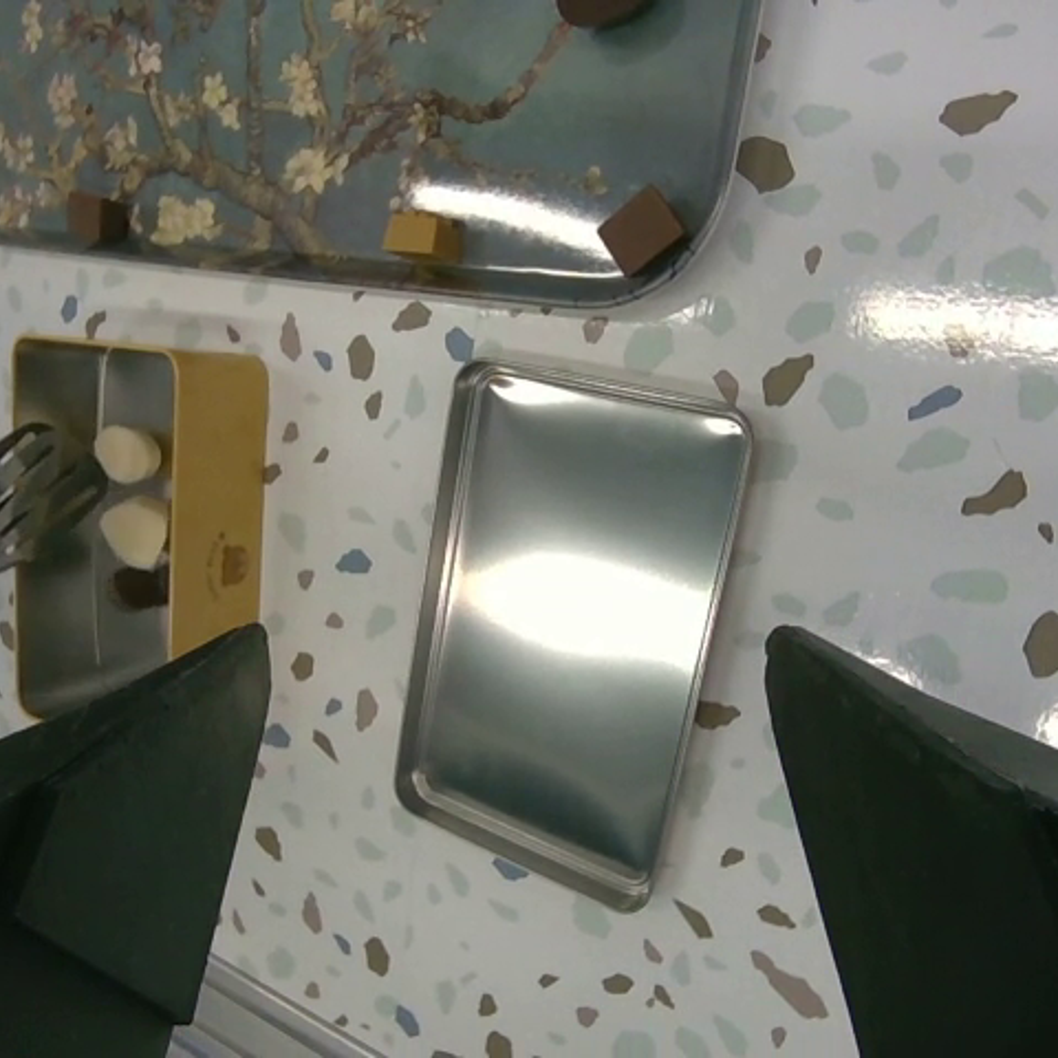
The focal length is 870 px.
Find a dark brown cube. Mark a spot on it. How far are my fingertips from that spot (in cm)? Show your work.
Where the fingertips would meet: pixel (516, 647), depth ≈ 14.9 cm
Dark brown cube: pixel (642, 230), depth ≈ 28.1 cm
Forward = object depth − fingertip depth = 28.1 − 14.9 = 13.2 cm
Right of the fingertips ≈ 4.0 cm
Down from the fingertips ≈ -11.9 cm
Total distance = √(forward² + right² + down²) = √(13.2² + 4.0² + (-11.9)²) = 18.2 cm
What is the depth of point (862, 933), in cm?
10.8
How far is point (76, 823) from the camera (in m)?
0.085
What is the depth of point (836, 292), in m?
0.276
